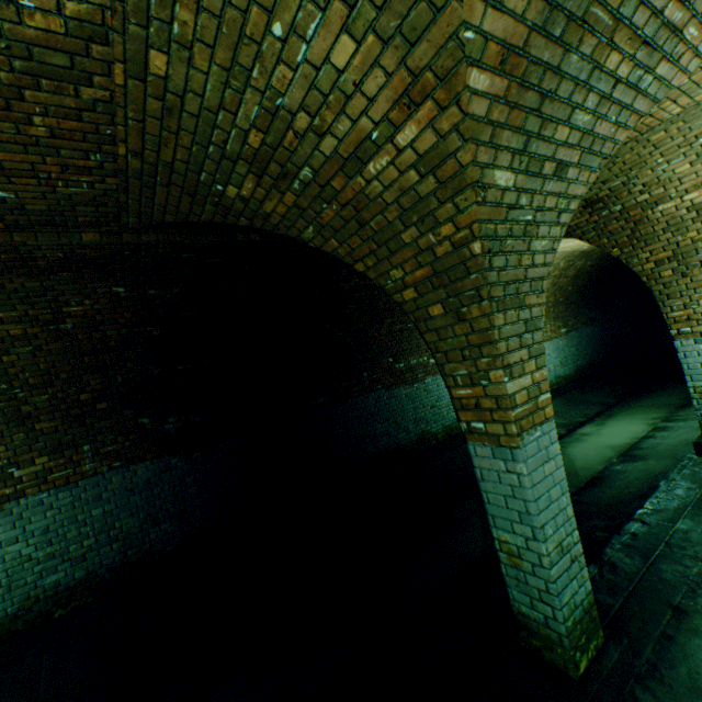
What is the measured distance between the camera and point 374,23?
1.49 metres

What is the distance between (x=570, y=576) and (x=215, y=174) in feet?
12.6

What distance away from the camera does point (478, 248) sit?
209 cm

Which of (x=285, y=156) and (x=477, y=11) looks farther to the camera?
(x=285, y=156)

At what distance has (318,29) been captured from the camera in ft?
5.12

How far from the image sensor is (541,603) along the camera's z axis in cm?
246

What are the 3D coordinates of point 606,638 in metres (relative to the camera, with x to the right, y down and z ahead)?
(1.86, 2.10, 2.56)

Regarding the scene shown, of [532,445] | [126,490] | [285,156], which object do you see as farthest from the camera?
[126,490]

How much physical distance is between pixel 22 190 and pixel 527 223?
353 cm

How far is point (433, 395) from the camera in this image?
8828 millimetres

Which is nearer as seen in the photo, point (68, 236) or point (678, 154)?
point (68, 236)

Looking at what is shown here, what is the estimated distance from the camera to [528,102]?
1.80 metres

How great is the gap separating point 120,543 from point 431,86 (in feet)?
21.5

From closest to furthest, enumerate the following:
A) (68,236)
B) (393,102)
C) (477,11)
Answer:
1. (477,11)
2. (393,102)
3. (68,236)

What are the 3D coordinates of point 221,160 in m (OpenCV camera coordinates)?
(-0.90, -1.32, 2.43)

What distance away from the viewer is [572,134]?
2.13 metres

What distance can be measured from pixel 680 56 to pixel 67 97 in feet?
12.0

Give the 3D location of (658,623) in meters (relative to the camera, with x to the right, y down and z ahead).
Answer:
(2.49, 2.21, 2.84)

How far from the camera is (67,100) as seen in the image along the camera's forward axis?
192cm

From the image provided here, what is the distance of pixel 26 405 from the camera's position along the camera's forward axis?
4.66 meters

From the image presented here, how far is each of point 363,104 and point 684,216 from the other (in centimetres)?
538

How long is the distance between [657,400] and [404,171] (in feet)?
39.7

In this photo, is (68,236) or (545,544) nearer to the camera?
(545,544)
